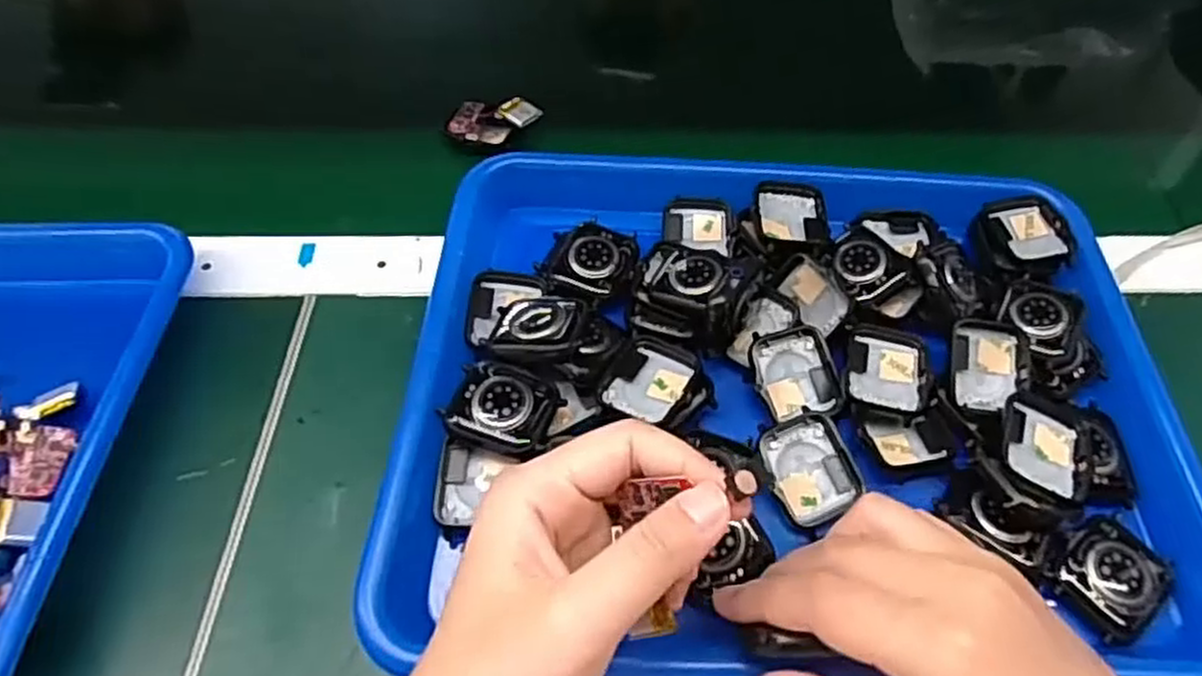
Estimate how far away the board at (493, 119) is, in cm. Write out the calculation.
Edge pixels: (445, 125), (542, 116)
Real size ≈ 6.1 cm
Apparent size = √((542 − 445)² + (125 − 116)²) = 97 px
Focal length ≈ 760 px
Depth = focal length × real size / apparent size = 760 × 6.1 / 97 = 47.8 cm
